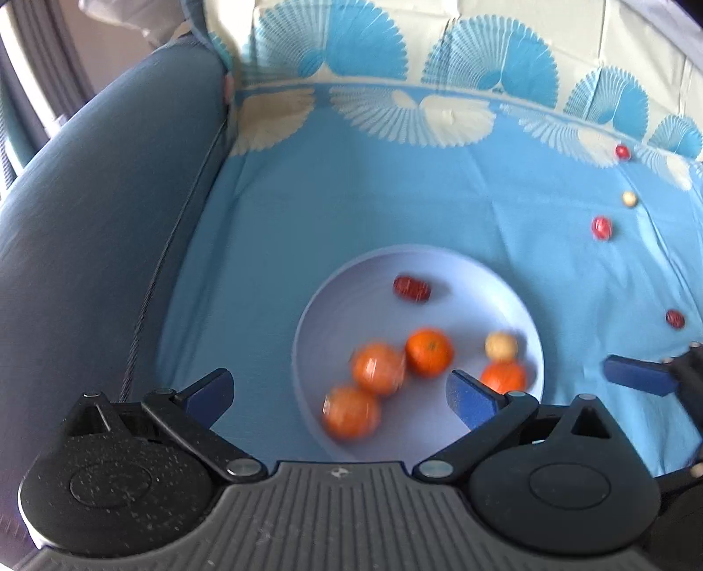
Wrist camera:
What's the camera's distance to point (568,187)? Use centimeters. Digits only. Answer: 35.5
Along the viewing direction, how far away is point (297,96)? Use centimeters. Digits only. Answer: 43.8
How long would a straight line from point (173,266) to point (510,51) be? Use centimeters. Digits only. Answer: 58.7
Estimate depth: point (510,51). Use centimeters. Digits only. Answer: 37.8
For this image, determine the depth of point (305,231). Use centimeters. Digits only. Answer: 32.0
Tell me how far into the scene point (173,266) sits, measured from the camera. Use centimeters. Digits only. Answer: 28.5
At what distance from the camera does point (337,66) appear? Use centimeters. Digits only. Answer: 41.4
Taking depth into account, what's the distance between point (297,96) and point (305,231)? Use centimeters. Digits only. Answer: 27.2
